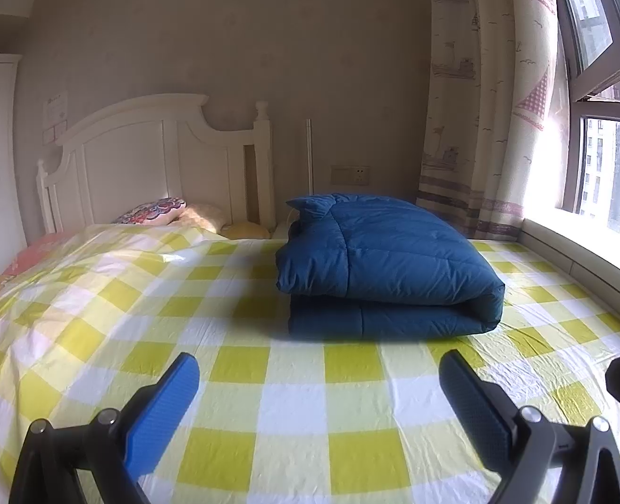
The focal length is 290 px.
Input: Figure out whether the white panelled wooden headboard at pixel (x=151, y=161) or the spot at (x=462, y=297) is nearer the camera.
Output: spot at (x=462, y=297)
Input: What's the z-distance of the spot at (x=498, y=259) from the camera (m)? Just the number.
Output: 0.529
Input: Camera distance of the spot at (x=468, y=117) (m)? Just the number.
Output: 0.858
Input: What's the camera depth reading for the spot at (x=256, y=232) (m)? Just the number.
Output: 1.209
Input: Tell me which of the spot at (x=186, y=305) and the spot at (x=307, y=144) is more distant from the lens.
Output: spot at (x=307, y=144)
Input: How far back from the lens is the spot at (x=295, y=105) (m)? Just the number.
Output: 1.186
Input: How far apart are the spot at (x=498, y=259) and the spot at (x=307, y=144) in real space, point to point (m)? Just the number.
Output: 0.965
